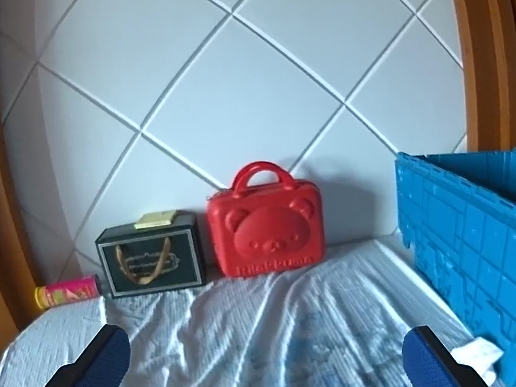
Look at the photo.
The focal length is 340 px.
Question: So to get the crate seen at (513,261) to the dark gift box seen at (152,259), are we moving it closer to the camera or farther from the camera?
Answer: farther

Question: Someone wants to drag the dark gift box seen at (152,259) to the pink tube. Do they drag it right or left in the picture?
Answer: left

Question: Is the red bear case seen at (266,231) too wide to be grasped by fingers that can open only to 60 centimeters?
Answer: No.

Question: If the camera stays put, does the crate seen at (513,261) need to go right or left to end up horizontally centred?
Answer: left

Question: Which horizontal direction does the red bear case seen at (266,231) take toward the pink tube in this image, right or left?
Answer: left

Question: depth relative to the camera, the pink tube vs the crate seen at (513,261): farther or closer?
Answer: farther

